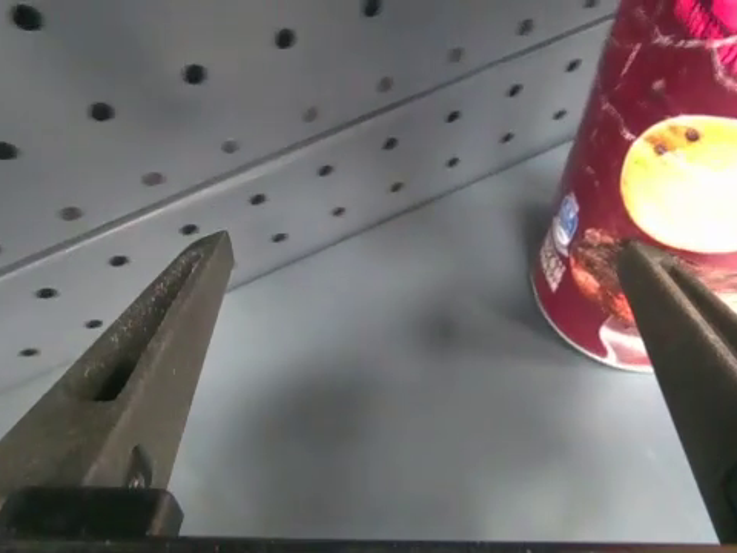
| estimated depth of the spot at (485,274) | 7 inches |
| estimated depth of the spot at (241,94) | 5 inches |
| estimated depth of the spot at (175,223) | 6 inches |
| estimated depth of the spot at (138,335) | 4 inches |
